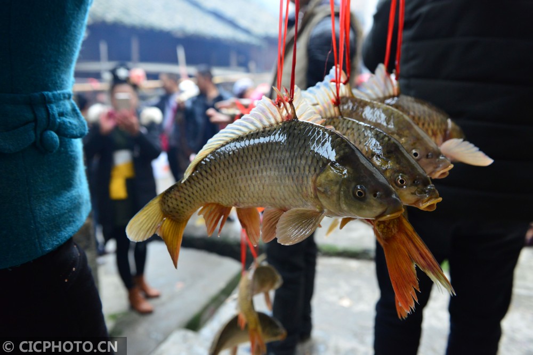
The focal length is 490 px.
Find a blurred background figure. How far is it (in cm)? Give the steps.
Position in the image: (126, 176)
Edge pixels: (120, 65), (132, 308)
Size in the image = √((132 - 120)² + (308 - 65)²) = 243 px
Real size ≈ 160.0 cm
Distance from the camera = focal length × real size / size in the image = 490 × 160.0 / 243 = 322.6 cm
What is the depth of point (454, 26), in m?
1.71
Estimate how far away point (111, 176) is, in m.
3.25
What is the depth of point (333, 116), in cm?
131.2
